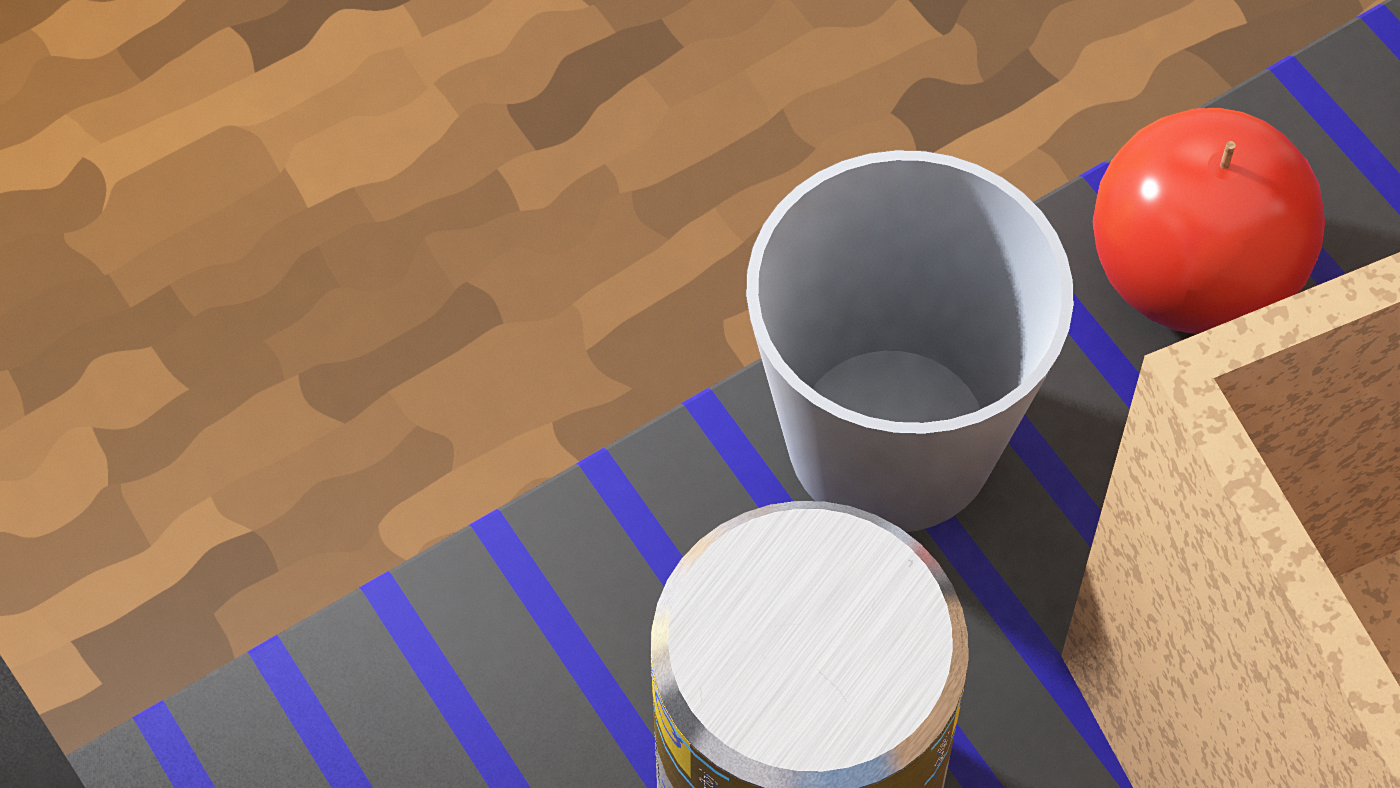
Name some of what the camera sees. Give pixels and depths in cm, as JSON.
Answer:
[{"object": "cup", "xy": [905, 328], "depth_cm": 80.9}]

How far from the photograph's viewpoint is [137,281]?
1.852 meters

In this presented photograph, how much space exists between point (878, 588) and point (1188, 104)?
4.269ft

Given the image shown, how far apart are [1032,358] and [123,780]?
0.876ft

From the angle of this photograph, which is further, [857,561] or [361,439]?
[361,439]

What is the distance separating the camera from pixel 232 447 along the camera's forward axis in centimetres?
179.5

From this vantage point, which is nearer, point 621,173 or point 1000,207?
point 1000,207

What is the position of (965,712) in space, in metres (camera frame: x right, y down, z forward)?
(0.072, 0.086, 0.770)

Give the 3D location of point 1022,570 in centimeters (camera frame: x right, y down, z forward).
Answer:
(8.9, 4.9, 79.0)

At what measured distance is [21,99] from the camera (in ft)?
6.296

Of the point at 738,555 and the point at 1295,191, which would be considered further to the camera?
the point at 1295,191

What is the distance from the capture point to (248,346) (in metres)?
1.829

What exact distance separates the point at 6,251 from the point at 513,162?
33.6 centimetres

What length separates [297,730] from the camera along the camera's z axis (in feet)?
2.521

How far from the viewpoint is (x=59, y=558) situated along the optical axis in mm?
1760

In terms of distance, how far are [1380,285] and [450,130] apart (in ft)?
4.326

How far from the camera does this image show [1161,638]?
69.0 centimetres

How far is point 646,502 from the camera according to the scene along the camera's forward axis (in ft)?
2.624
